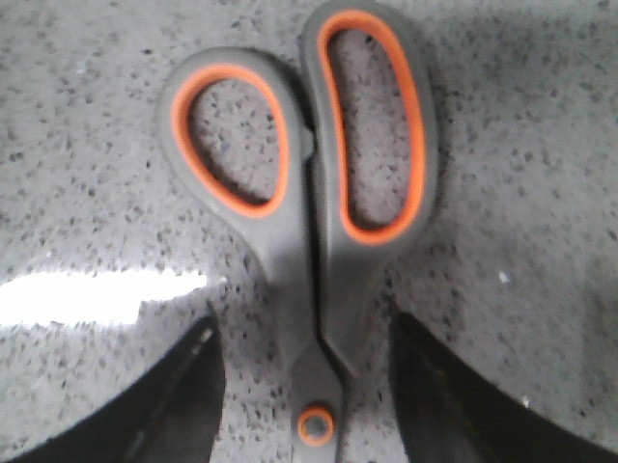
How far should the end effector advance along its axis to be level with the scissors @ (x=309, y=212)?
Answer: 2.8 cm
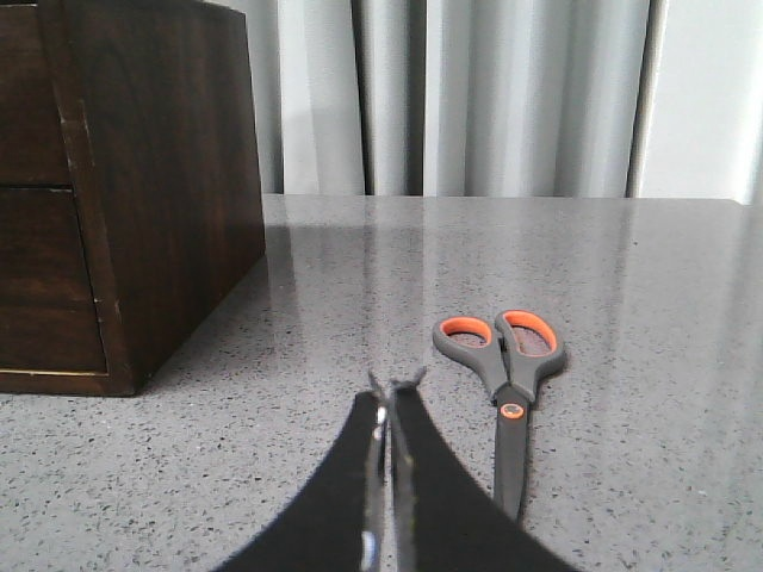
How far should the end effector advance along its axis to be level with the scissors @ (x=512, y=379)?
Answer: 17.1 cm
